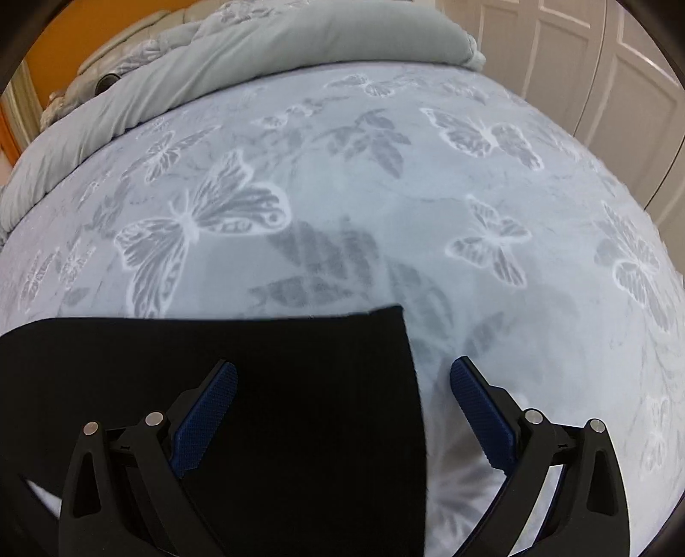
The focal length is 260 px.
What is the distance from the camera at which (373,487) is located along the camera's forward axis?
86mm

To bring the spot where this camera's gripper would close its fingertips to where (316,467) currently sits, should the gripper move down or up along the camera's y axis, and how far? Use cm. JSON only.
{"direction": "down", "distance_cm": 3.7}

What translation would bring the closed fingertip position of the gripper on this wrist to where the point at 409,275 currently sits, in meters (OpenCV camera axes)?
(0.033, -0.043, 0.007)

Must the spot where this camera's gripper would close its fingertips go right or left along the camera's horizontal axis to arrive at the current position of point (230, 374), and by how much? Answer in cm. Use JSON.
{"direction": "left", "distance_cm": 5.1}

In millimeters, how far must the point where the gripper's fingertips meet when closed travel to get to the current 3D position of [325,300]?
33

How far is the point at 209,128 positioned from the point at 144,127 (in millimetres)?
275

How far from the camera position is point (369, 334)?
0.398 feet

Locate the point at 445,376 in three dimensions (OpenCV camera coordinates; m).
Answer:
(0.046, 0.039, 0.109)

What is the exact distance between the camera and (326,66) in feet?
1.265

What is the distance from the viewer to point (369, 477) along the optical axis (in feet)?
0.290

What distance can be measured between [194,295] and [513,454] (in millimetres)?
166

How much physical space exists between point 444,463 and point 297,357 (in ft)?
0.267

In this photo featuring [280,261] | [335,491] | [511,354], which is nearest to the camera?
[335,491]

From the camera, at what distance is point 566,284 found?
0.126 meters

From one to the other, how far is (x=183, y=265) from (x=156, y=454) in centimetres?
13.1

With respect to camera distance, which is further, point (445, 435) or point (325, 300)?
point (325, 300)

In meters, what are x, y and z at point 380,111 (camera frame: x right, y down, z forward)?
(0.041, -0.197, 0.245)

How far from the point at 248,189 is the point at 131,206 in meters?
0.145

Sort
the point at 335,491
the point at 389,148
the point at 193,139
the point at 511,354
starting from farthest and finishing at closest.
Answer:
the point at 193,139, the point at 389,148, the point at 511,354, the point at 335,491

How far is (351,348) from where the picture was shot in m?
0.118

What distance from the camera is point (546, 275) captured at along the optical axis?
0.429 ft

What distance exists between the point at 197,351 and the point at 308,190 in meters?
0.126

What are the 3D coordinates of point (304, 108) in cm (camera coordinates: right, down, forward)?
(-4.7, -21.6, 26.2)

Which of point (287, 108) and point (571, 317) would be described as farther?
point (287, 108)

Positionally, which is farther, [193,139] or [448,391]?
[193,139]

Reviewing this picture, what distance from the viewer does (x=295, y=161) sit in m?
0.197

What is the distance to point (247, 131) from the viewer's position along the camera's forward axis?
0.787 feet
